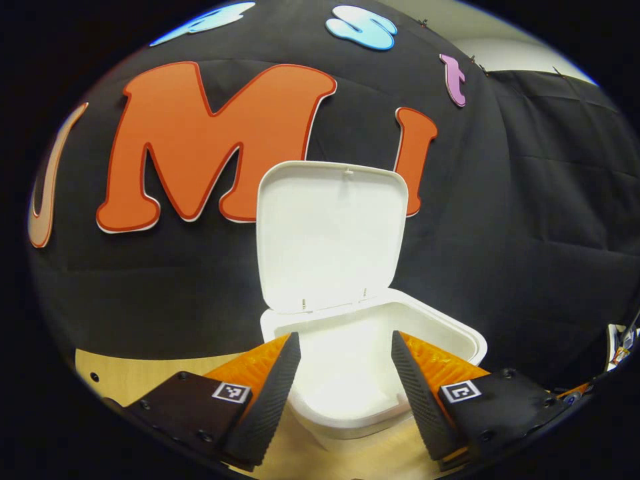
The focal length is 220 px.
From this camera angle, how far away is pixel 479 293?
0.580 metres

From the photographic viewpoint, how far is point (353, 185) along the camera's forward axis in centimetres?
23.7

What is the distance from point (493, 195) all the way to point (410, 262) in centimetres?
40.3

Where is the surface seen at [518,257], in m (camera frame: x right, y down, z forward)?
(0.671, 0.065, 0.491)

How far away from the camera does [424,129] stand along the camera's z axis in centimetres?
42.5

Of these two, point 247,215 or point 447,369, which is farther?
point 247,215

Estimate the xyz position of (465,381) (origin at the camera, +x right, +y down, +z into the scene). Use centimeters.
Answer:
(5.8, 6.7, 5.4)

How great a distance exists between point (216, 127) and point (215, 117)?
0.020 m

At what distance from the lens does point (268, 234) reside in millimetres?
224

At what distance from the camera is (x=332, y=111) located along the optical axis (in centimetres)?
31.1

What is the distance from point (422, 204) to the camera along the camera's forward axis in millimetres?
515

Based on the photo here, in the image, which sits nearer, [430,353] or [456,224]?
[430,353]

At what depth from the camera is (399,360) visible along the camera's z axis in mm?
105

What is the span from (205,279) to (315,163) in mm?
275

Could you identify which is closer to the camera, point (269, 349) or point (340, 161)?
point (269, 349)

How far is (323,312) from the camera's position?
276 millimetres

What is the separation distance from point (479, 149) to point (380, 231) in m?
0.619
